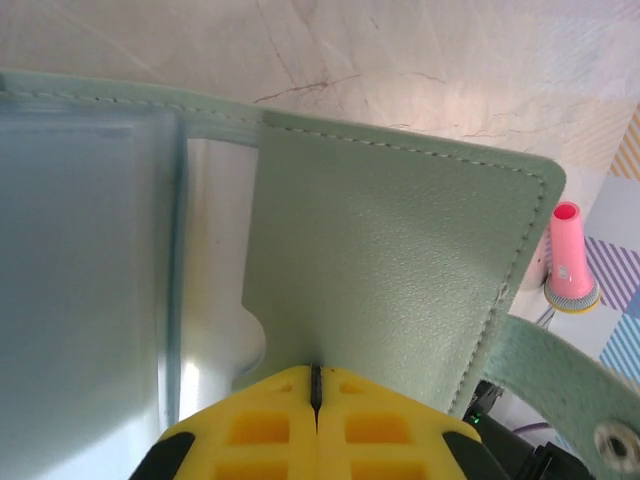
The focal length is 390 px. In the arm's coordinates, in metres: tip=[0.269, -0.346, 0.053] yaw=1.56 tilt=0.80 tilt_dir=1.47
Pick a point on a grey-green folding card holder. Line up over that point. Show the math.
Grey-green folding card holder: pixel (394, 240)
Where the gripper would land: (275, 356)
Error right in the picture ≈ 0.016 m
Error up in the picture ≈ 0.037 m
Picture right, in the arm's axes = (cos(yaw), sin(yaw)) = (cos(1.56), sin(1.56)) = (0.011, 1.000)
Picture up, in the arm's axes = (-sin(yaw), cos(yaw)) = (-1.000, 0.011)
Move = error right × picture right + error up × picture up = 0.016 × (0.011, 1.000) + 0.037 × (-1.000, 0.011) = (-0.037, 0.016) m
Goal = tip + move = (0.269, -0.346) + (-0.037, 0.016) = (0.232, -0.330) m
Distance to move = √((-0.037)² + 0.016²) = 0.040 m
Already lined up (within 0.02 m)? 0.040 ≥ 0.02, so no
